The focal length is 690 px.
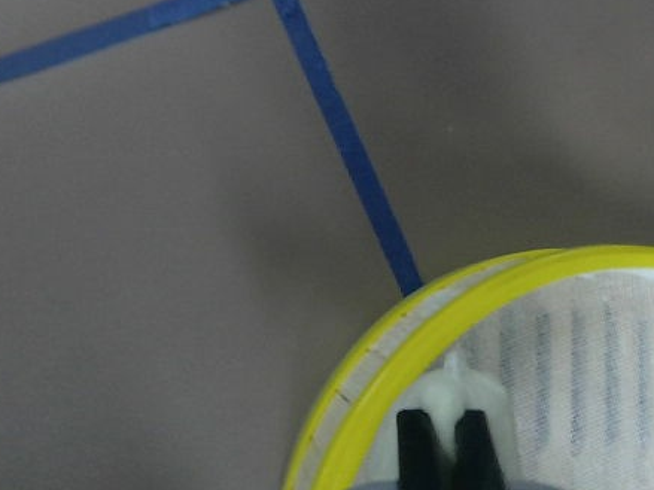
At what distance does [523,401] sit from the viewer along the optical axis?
0.214m

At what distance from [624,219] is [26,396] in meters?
0.239

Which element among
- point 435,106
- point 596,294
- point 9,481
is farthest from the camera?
point 435,106

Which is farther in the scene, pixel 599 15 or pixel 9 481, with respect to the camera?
pixel 599 15

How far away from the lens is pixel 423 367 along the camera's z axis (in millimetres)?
184

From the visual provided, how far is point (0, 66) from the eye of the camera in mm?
251

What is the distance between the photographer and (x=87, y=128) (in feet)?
0.834

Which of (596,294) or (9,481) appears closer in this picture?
(596,294)

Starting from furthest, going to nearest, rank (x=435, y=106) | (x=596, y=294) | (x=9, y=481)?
1. (x=435, y=106)
2. (x=9, y=481)
3. (x=596, y=294)

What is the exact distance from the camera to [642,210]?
0.932ft

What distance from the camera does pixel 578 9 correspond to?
0.284 metres

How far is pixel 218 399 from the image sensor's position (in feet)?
0.843

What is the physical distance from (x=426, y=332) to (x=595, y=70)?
0.537 feet

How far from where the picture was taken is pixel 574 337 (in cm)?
21.1

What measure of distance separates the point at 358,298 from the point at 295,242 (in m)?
0.032

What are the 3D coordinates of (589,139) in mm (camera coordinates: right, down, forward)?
(111, -45, 282)

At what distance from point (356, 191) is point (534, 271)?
8.8cm

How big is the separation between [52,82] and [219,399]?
0.422ft

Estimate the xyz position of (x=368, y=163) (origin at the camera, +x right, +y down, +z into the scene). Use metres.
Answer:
(0.016, -0.032, 0.268)

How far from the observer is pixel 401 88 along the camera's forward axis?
0.890ft

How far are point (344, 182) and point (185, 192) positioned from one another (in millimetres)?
59

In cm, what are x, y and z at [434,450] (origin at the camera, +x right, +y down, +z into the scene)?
(2.2, 4.1, 14.0)

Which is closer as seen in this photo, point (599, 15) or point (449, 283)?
point (449, 283)
